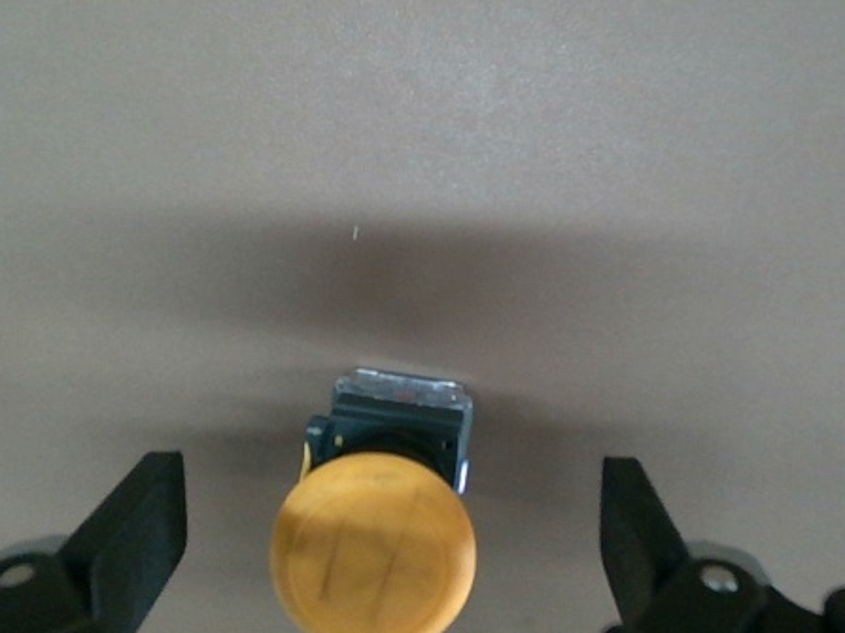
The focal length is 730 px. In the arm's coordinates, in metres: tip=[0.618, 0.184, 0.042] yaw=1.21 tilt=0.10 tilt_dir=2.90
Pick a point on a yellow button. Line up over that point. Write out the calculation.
Yellow button: pixel (373, 550)
Where the gripper would land: (400, 476)
Offset right in the picture ≈ -0.002 m
Offset up in the picture ≈ -0.001 m
Picture right, in the arm's axes = (cos(yaw), sin(yaw)) = (cos(1.21), sin(1.21)) = (0.353, 0.936)
Picture up, in the arm's axes = (-sin(yaw), cos(yaw)) = (-0.936, 0.353)
Move = offset right × picture right + offset up × picture up = -0.002 × (0.353, 0.936) + (-0.001) × (-0.936, 0.353) = (0.000, -0.002) m
Target = tip + move = (0.618, 0.184) + (0.000, -0.002) = (0.618, 0.182) m
Distance to move = √(0.000² + (-0.002)²) = 0.002 m
Already lined up (within 0.02 m)? 0.002 < 0.02, so yes
